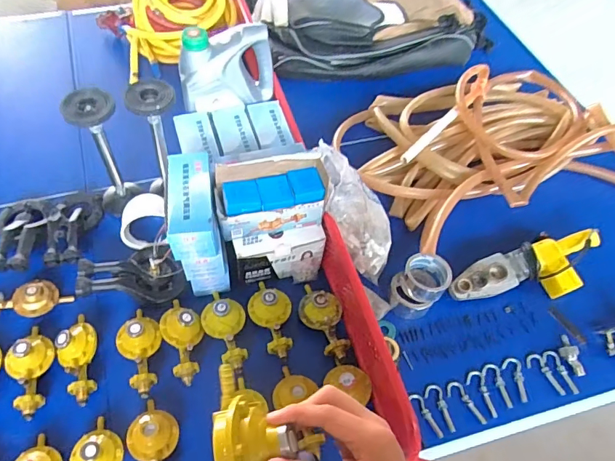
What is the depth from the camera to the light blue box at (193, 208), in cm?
80.2
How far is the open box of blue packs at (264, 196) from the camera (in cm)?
82.4
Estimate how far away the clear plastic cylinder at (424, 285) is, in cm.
89.5
